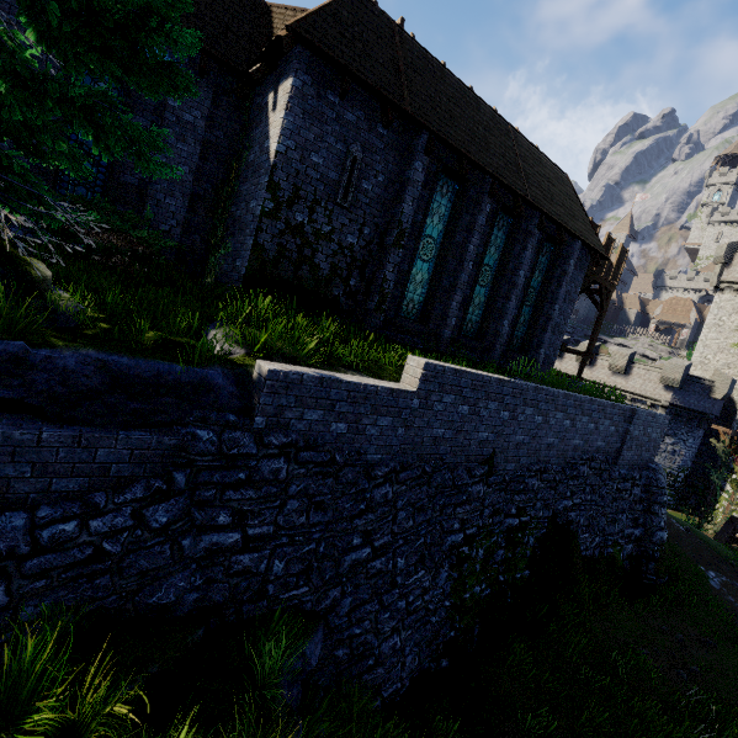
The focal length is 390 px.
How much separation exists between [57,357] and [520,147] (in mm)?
16548

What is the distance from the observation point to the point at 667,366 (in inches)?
1250

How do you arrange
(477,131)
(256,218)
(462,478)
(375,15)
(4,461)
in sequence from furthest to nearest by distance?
(477,131)
(375,15)
(256,218)
(462,478)
(4,461)

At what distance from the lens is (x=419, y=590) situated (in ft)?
27.4

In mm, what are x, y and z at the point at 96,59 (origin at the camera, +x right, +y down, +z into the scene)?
(-3040, -3455, 4277)

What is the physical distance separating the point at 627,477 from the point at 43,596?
52.7ft

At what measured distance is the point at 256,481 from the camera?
5.87 meters

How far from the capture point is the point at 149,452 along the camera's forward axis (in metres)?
5.09

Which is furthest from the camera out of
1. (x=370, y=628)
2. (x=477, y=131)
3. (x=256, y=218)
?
(x=477, y=131)

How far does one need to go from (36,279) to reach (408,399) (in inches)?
240

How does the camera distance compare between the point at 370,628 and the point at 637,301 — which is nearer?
the point at 370,628

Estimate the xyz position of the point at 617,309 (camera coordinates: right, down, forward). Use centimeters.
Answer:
(4896, -1171, 7800)

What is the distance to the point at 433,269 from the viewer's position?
1299 cm

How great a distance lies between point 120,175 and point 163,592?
398 inches

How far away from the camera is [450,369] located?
789cm

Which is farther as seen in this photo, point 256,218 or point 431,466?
point 256,218

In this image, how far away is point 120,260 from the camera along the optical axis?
28.6 feet

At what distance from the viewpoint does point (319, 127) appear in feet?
31.7

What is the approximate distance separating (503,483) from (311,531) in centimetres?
553

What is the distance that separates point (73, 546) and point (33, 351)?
90.5 inches

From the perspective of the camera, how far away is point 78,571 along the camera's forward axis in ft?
15.1

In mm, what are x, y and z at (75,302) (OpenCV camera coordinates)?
(-4157, -947, 5510)

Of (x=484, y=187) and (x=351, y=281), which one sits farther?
(x=484, y=187)
